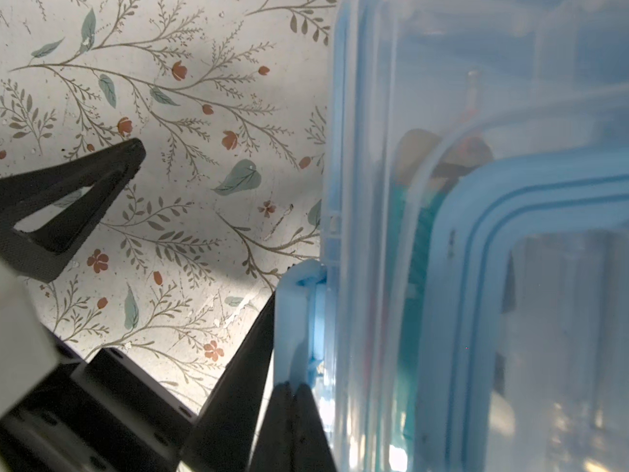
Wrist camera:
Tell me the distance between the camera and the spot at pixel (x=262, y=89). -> 20.4 centimeters
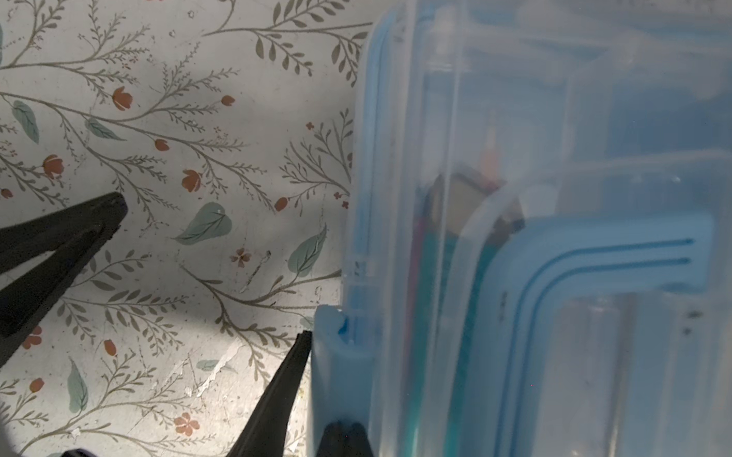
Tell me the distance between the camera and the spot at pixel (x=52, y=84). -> 18.7 centimeters
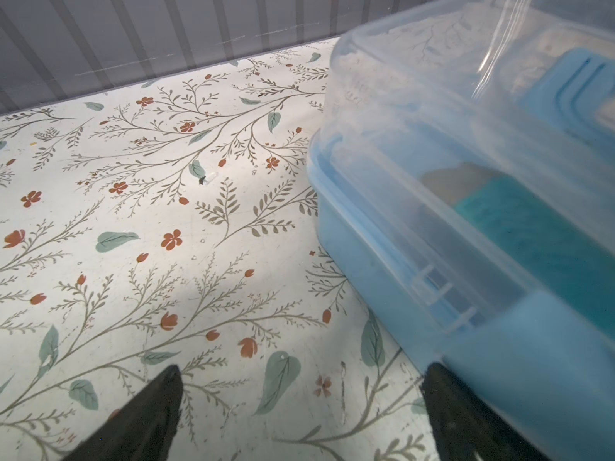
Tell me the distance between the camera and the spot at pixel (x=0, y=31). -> 27.6 centimeters
